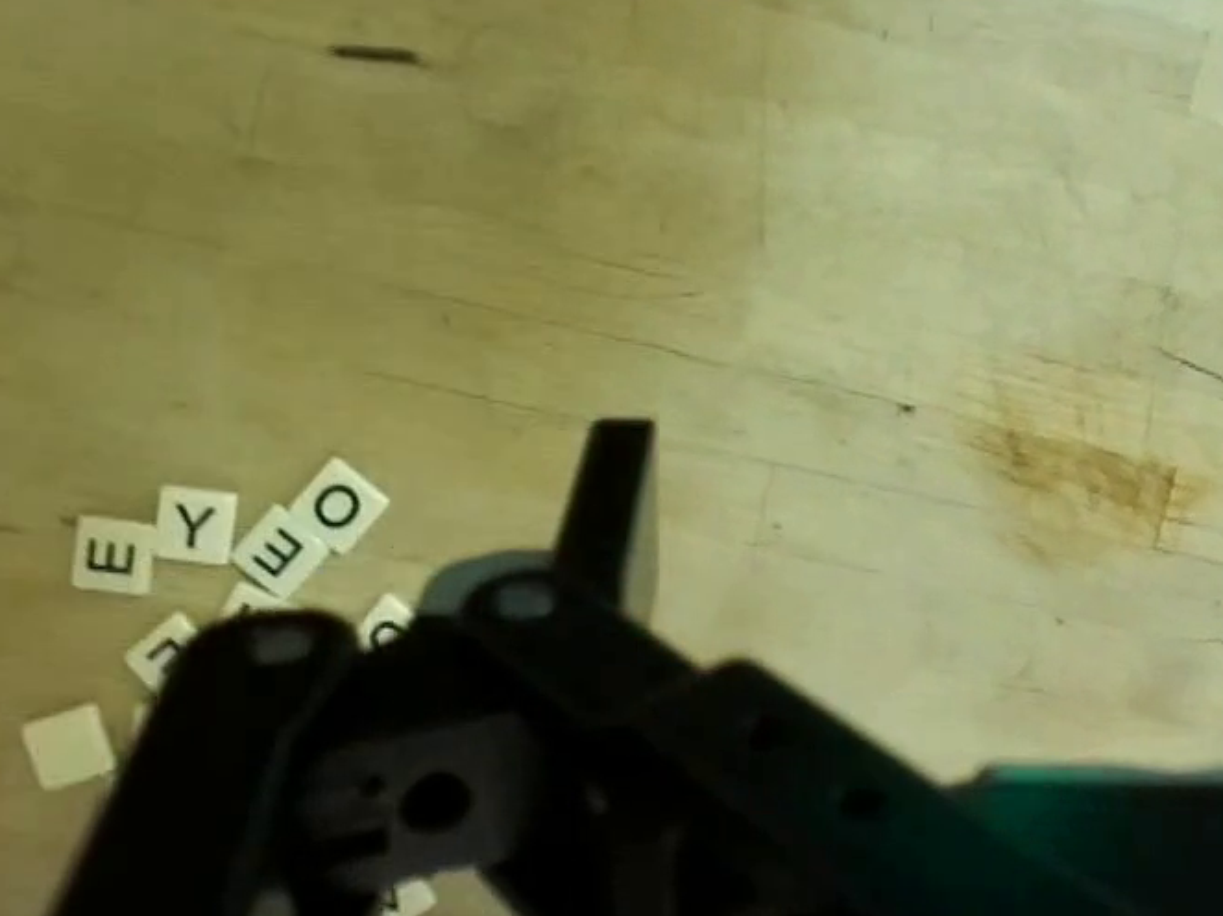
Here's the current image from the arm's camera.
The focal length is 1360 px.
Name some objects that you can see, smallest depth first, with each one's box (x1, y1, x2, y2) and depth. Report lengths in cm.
- white letter tile: [70, 515, 155, 597]; 34.4 cm
- white letter tile: [157, 486, 238, 565]; 34.5 cm
- white letter tile: [22, 704, 116, 790]; 34.7 cm
- white letter tile: [233, 506, 331, 600]; 34.8 cm
- white letter tile: [290, 458, 388, 552]; 34.8 cm

